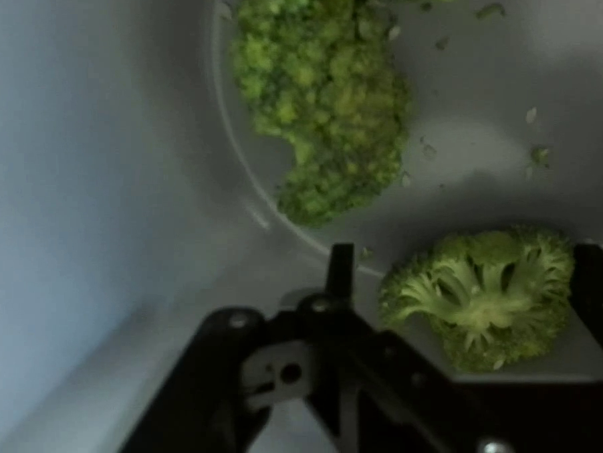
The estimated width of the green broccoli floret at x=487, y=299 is 2.6 inches.
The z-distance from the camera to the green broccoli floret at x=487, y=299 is 6.5 inches.
